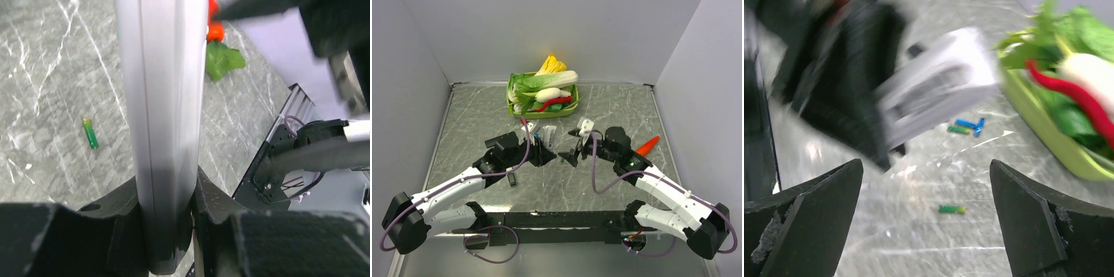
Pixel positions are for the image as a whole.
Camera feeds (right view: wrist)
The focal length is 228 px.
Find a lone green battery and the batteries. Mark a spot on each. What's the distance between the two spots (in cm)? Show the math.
Lone green battery: at (951, 210), depth ≈ 37.1 cm
Batteries: at (966, 124), depth ≈ 45.4 cm
Gap in the image plane ≈ 14.9 cm
Depth gap = 45.4 - 37.1 = 8.3 cm
Straight-line distance = sqrt(gap in the image plane^2 + depth gap^2) = sqrt(14.9^2 + 8.3^2) = 17.1 cm
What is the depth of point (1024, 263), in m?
0.093
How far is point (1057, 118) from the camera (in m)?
0.363
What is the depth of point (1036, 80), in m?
0.321
